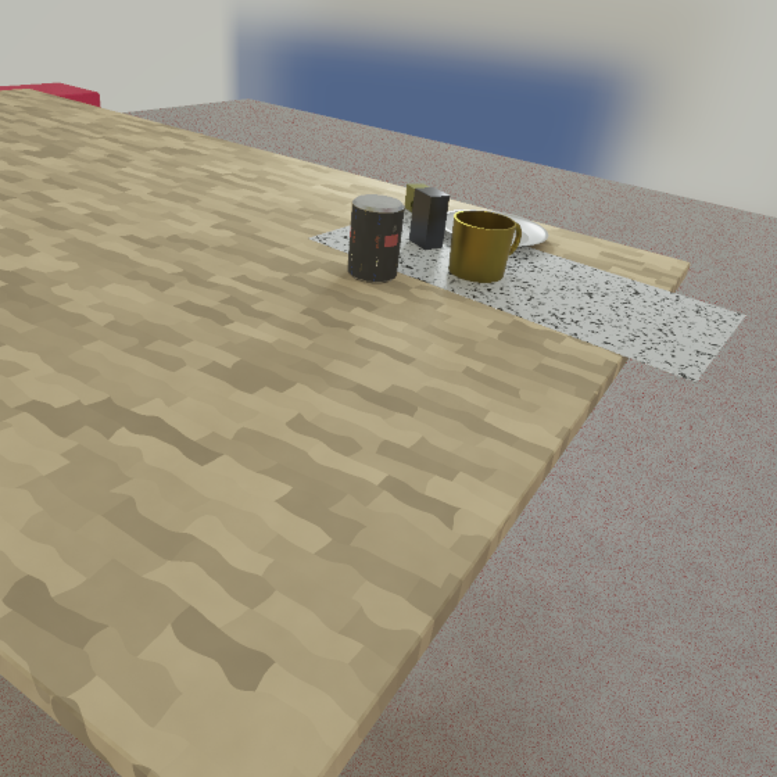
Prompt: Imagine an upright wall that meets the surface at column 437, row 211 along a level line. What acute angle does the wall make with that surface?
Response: roughly 0 degrees

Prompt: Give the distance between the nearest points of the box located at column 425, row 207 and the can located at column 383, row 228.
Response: roughly 11 centimetres

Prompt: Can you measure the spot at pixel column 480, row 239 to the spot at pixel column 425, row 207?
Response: roughly 15 centimetres

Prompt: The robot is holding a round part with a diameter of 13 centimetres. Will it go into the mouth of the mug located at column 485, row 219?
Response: no

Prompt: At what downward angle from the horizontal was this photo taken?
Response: roughly 31 degrees

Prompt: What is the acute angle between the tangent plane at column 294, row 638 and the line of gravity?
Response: roughly 90 degrees

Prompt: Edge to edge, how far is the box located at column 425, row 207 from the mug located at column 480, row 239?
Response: roughly 6 centimetres

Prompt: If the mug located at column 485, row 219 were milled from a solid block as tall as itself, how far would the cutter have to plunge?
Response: roughly 8 centimetres

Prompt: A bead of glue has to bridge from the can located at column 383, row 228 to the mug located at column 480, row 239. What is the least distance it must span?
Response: roughly 9 centimetres

